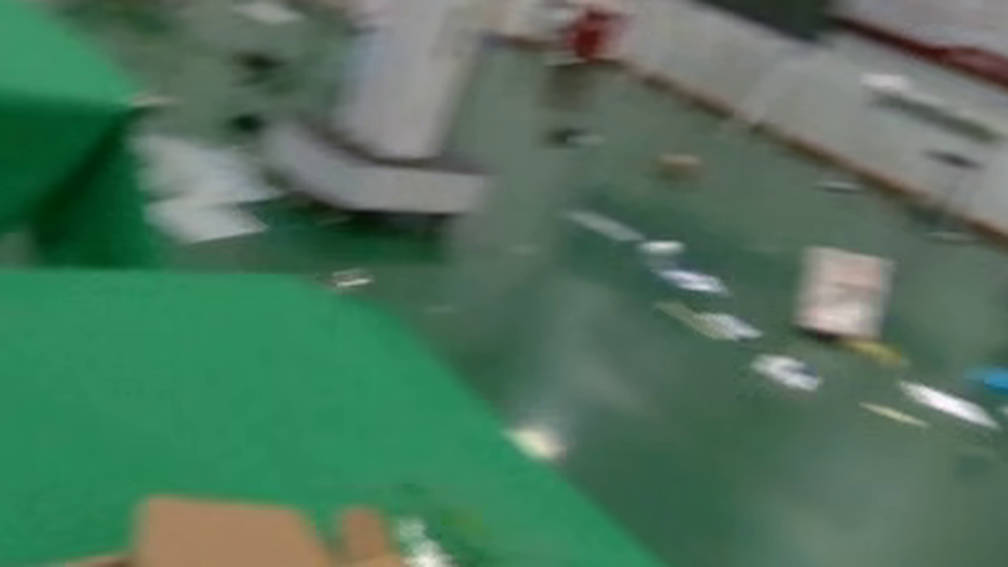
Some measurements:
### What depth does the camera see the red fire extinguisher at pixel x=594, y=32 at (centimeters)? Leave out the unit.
793.9

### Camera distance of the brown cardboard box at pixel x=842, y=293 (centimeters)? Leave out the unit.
409.8

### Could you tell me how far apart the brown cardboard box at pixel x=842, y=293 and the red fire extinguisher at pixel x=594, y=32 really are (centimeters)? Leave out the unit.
419.7

